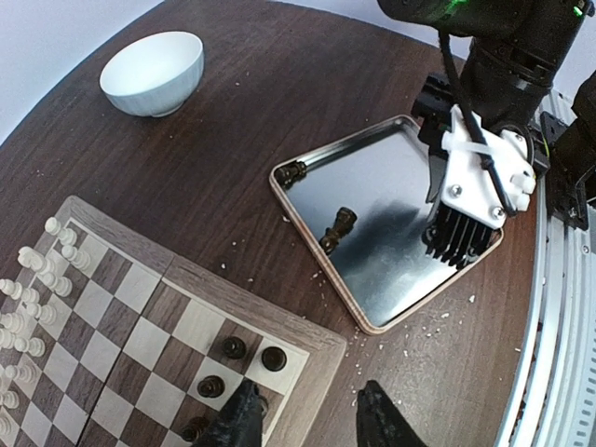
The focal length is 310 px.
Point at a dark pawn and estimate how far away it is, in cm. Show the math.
Pixel: (274, 358)
Endpoints: (274, 346), (274, 371)
Apparent size = 371 − 346 = 25 px
Real size ≈ 1.6 cm
Distance from the camera = focal length × real size / apparent size = 310 × 1.6 / 25 = 19.8 cm
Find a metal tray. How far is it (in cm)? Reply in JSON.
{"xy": [371, 172], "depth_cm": 29.5}
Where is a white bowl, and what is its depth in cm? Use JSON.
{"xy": [152, 76], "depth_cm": 31.6}
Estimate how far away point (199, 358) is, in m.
0.195
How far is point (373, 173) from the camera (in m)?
0.295
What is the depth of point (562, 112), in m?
0.385
